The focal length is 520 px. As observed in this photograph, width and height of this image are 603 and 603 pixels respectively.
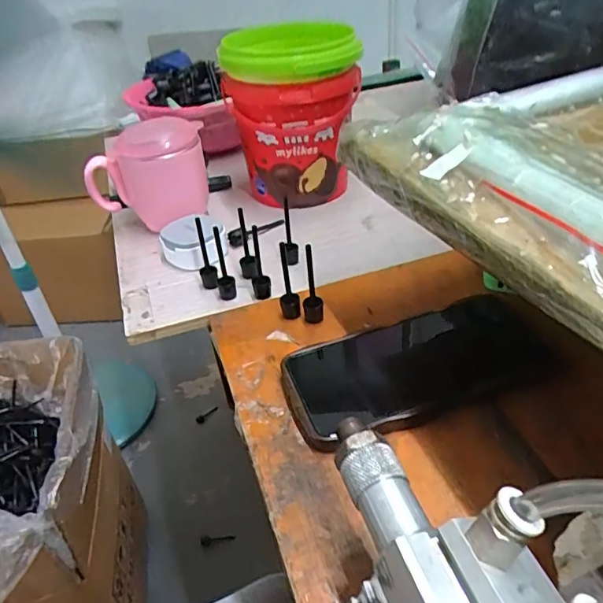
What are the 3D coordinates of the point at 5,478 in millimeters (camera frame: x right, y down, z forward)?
(-424, 253, 751)

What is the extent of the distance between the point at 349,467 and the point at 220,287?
0.247 metres

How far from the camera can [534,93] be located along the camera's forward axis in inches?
12.26

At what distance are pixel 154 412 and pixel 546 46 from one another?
3.847 feet

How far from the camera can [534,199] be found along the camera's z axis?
0.215m

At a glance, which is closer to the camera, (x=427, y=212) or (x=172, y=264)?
(x=427, y=212)

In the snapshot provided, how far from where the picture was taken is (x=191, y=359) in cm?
132.7

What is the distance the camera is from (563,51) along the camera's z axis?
37.9cm

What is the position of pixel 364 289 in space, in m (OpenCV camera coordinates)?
(0.050, -0.010, 0.415)

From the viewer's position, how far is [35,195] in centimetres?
147.6

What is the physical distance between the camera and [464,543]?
0.512 ft

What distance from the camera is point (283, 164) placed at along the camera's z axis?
1.667ft

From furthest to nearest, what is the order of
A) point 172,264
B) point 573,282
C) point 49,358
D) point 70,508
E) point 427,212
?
1. point 49,358
2. point 70,508
3. point 172,264
4. point 427,212
5. point 573,282

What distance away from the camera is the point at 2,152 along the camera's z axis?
1.273 metres

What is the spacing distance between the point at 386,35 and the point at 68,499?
1502 mm

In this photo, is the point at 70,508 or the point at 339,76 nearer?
the point at 339,76

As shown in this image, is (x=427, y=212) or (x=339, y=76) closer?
(x=427, y=212)

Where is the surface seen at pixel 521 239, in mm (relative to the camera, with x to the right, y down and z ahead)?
(88, -25, 210)

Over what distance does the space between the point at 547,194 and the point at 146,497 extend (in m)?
1.146

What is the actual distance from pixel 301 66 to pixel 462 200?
274 mm

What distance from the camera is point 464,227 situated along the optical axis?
9.19 inches

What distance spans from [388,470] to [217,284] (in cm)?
26.5

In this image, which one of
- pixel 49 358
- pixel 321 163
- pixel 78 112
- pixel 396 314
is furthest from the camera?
pixel 78 112
